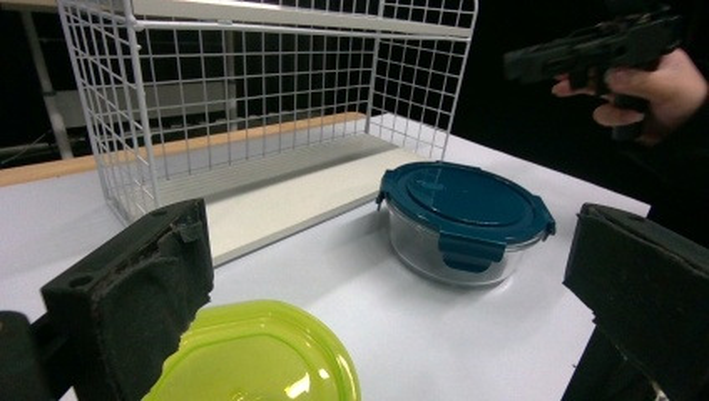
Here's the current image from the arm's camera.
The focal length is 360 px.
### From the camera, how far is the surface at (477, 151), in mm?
653

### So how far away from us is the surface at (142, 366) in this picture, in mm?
65

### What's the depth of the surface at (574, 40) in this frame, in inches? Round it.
14

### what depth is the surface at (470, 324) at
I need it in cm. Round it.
29

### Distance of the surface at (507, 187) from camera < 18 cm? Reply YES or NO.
NO

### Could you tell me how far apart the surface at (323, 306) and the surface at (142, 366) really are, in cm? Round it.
23

